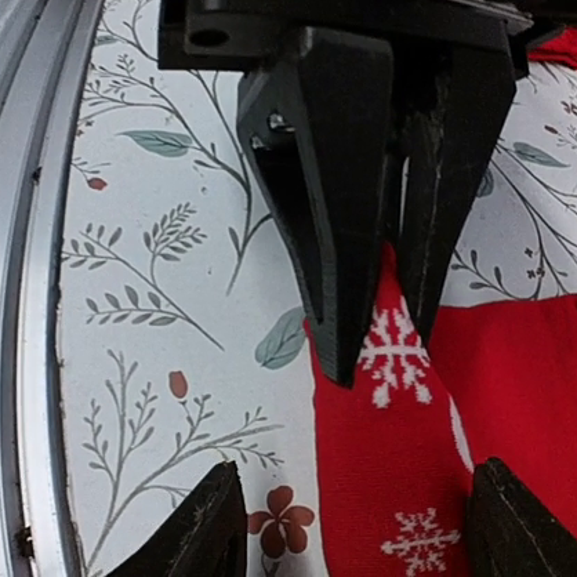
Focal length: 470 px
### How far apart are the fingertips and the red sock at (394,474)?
0.009 meters

